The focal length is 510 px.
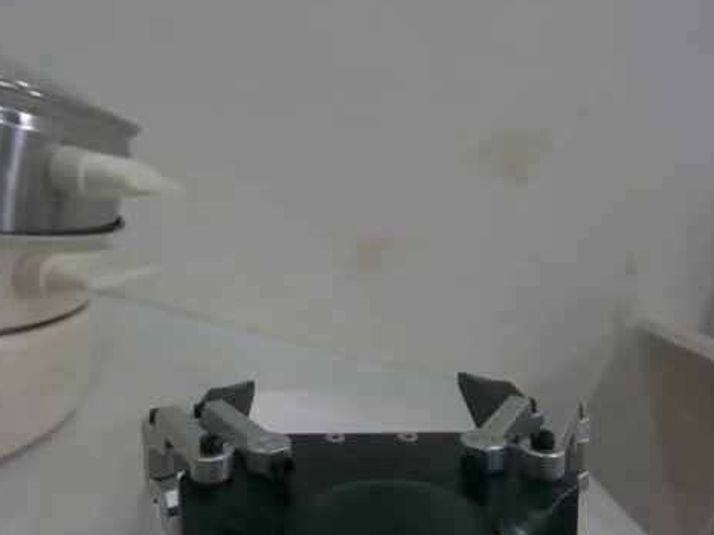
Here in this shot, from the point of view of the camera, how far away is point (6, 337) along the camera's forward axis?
0.276 meters

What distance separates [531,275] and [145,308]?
52.8 centimetres

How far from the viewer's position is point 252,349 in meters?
0.615

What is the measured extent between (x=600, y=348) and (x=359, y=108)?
1.577 feet

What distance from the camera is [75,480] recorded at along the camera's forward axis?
30.6 centimetres

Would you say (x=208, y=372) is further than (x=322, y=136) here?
No

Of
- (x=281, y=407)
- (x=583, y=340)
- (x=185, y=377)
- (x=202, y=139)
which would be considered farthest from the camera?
(x=583, y=340)

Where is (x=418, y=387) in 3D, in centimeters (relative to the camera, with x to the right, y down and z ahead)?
(7.9, 15.5, 65.6)

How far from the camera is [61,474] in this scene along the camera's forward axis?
0.307m

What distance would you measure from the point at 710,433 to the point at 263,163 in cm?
70.5

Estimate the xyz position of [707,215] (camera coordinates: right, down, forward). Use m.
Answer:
(0.488, -0.072, 0.720)

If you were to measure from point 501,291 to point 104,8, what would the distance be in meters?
0.636

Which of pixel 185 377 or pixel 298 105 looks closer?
pixel 185 377

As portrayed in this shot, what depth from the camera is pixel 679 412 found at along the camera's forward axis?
73.6 cm

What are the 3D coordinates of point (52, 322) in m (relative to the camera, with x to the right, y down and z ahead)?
(-0.190, 0.034, 0.307)

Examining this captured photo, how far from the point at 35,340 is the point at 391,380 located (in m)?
0.439

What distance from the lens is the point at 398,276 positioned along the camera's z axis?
702 mm

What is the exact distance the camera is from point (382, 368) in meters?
0.689

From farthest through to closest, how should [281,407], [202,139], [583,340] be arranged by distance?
[583,340]
[202,139]
[281,407]

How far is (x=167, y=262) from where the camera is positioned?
0.672m

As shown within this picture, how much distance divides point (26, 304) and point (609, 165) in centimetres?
69.6

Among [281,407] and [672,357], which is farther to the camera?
[672,357]

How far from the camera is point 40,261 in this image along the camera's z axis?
269mm
